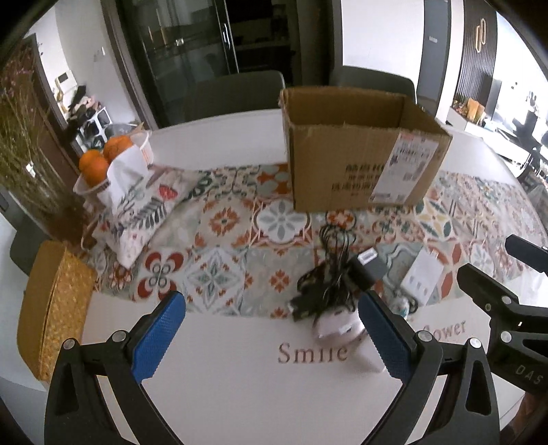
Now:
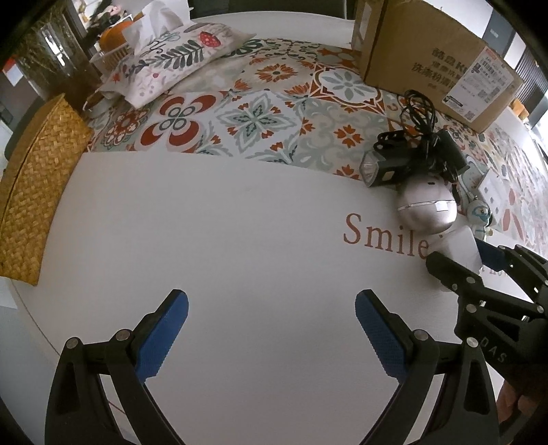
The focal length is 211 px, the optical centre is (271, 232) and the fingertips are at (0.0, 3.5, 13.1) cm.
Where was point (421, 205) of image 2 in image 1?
[328, 334]
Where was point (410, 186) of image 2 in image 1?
[322, 318]
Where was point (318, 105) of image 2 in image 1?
[256, 255]
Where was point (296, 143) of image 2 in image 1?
[242, 297]
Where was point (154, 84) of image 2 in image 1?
[135, 245]
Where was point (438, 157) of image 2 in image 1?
[347, 285]
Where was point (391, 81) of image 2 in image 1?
[317, 205]
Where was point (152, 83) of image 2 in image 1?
[134, 244]
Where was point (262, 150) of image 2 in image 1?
[221, 306]
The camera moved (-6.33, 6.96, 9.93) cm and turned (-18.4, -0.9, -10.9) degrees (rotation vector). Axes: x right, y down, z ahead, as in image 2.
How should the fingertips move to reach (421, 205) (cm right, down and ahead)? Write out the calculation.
Match in image 1: (328, 334)
Lens distortion: too large to triangulate
Depth by eye ≈ 12.7 cm
Right of the camera ≈ 11.1 cm
Down from the camera ≈ -2.1 cm
From the fingertips = (right, down, depth) − fingertips = (11.1, -2.1, 12.7) − (0.0, 3.5, 13.1) = (11.1, -5.6, -0.4) cm
Would closing now pinch that exact spot? no
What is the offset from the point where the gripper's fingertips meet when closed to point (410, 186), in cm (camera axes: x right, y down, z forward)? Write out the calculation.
Match in image 1: (322, 318)
Lens distortion: too large to triangulate
Depth by eye ≈ 13.5 cm
Right of the camera ≈ 10.7 cm
Down from the camera ≈ -3.6 cm
From the fingertips = (right, down, depth) − fingertips = (10.7, -3.6, 13.5) − (0.0, 3.5, 13.1) = (10.7, -7.1, 0.4) cm
Would closing now pinch that exact spot? no
